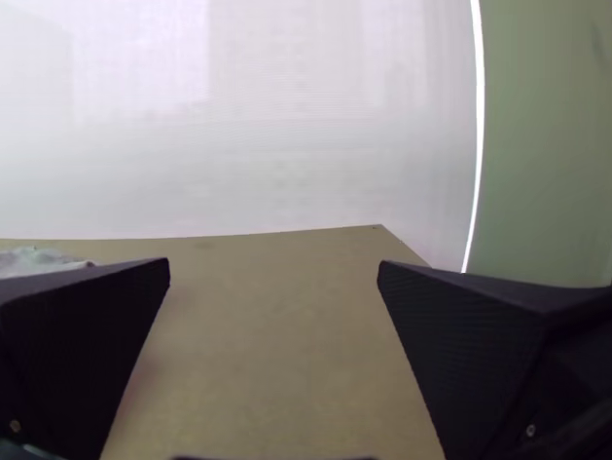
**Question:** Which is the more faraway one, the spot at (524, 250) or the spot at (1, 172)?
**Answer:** the spot at (524, 250)

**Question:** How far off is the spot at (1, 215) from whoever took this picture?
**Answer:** 480 mm

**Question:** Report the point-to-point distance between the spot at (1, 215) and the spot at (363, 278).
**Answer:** 705 mm

